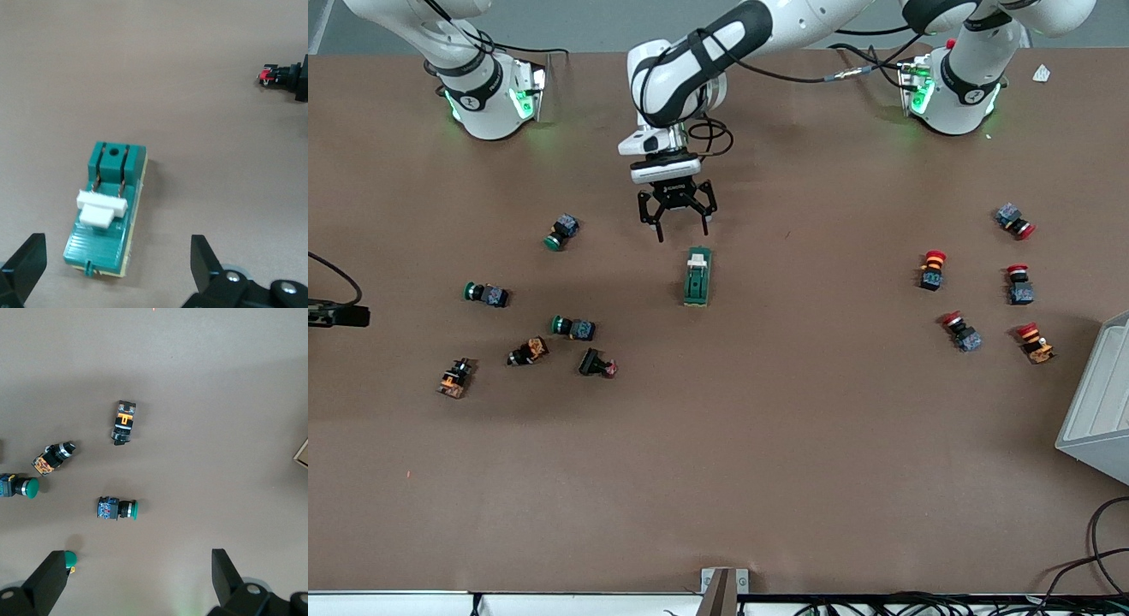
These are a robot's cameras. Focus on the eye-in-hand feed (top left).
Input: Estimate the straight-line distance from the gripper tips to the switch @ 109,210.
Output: about 3.5 centimetres
